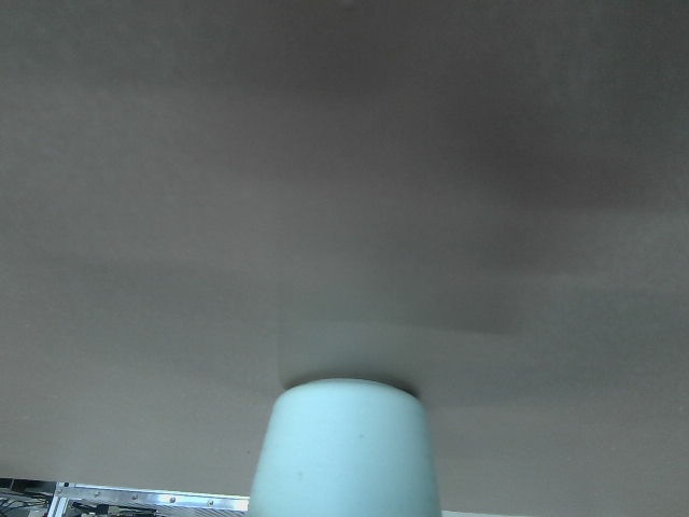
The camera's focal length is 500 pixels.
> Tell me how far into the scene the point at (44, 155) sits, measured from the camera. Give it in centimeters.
8.4 centimeters.
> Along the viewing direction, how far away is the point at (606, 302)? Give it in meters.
0.115 meters.
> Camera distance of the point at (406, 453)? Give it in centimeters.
15.9 centimeters.
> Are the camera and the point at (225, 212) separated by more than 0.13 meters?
No.
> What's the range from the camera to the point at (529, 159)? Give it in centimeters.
7.7 centimeters.
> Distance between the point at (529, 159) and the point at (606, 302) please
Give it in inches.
2.2 inches.
